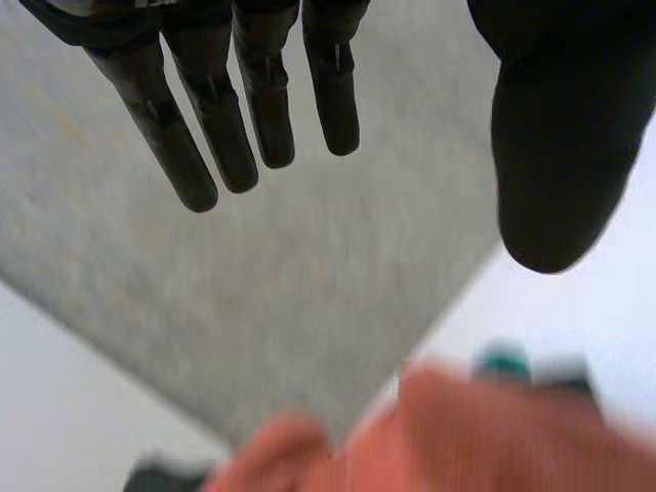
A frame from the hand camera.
<question>Not the pixel distance, the real one: how far is the spot at pixel (420, 161) from the spot at pixel (416, 195)? Roughly is fine.</question>
<answer>Roughly 50 millimeters</answer>
<question>Work out how far the spot at pixel (212, 396) is from the camera's viewpoint. Roughly is fine.</question>
<answer>Roughly 592 millimeters</answer>
<question>which is nearer, the spot at pixel (589, 351) or the spot at pixel (416, 195)</question>
<answer>The spot at pixel (589, 351)</answer>
<question>What distance separates the spot at pixel (81, 282) from the camera? Roughly is fine.</question>
<answer>Roughly 554 millimeters</answer>
<question>What's the distance to the spot at pixel (74, 362) from the camera position? Roughly is fine.</question>
<answer>Roughly 519 millimeters</answer>
<question>At what distance from the camera does the spot at pixel (420, 161) appear? Roughly is fine.</question>
<answer>Roughly 596 millimeters</answer>
<question>Let me know whether the spot at pixel (263, 186) is farther from the camera than 440 millimeters. (yes/no)</question>
<answer>Yes</answer>
